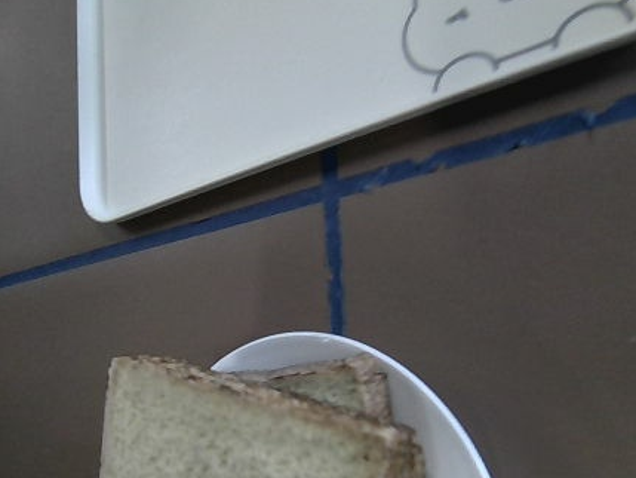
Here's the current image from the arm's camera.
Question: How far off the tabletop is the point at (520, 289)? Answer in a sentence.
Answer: Its height is 0 mm.

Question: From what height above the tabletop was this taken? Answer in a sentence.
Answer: The camera is at 293 mm.

